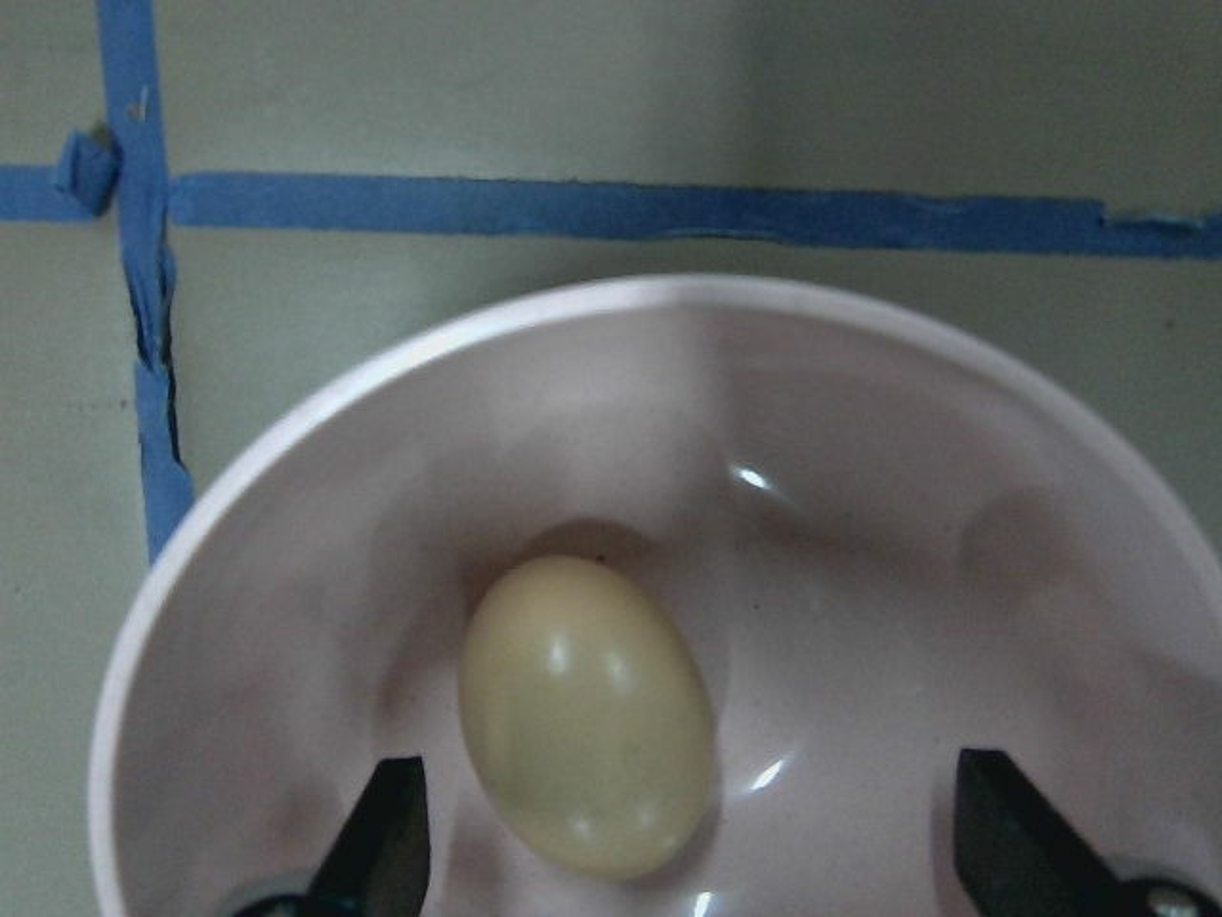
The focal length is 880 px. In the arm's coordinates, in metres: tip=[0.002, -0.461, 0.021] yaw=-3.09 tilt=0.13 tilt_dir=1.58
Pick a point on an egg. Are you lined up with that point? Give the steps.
Egg: pixel (583, 698)
Where the gripper would land: (684, 778)
Error right in the image ≈ -0.017 m
Error up in the image ≈ 0.023 m
Image right, in the arm's axes = (cos(yaw), sin(yaw)) = (cos(-3.09), sin(-3.09)) = (-0.999, -0.052)
Image up, in the arm's axes = (-sin(yaw), cos(yaw)) = (0.052, -0.999)
Move = error right × image right + error up × image up = -0.017 × (-0.999, -0.052) + 0.023 × (0.052, -0.999) = (0.018, -0.022) m
Goal = tip + move = (0.002, -0.461) + (0.018, -0.022) = (0.020, -0.483) m
Distance to move = √(0.018² + (-0.022)²) = 0.028 m
Lined up (within 0.02 m)? 0.028 ≥ 0.02, so no
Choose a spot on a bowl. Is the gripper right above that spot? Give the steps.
Bowl: pixel (909, 558)
Where the gripper would land: (684, 778)
Error right in the image ≈ 0.040 m
Error up in the image ≈ 0.040 m
Image right, in the arm's axes = (cos(yaw), sin(yaw)) = (cos(-3.09), sin(-3.09)) = (-0.999, -0.052)
Image up, in the arm's axes = (-sin(yaw), cos(yaw)) = (0.052, -0.999)
Move = error right × image right + error up × image up = 0.040 × (-0.999, -0.052) + 0.040 × (0.052, -0.999) = (-0.038, -0.042) m
Goal = tip + move = (0.002, -0.461) + (-0.038, -0.042) = (-0.036, -0.503) m
Distance to move = √((-0.038)² + (-0.042)²) = 0.057 m
Lined up (within 0.02 m)? 0.057 ≥ 0.02, so no
